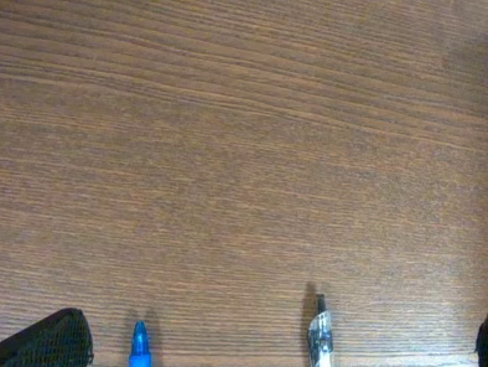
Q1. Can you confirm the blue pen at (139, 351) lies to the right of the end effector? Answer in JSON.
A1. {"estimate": false}

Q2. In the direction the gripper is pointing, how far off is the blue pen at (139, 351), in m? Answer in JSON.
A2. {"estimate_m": 0.083}

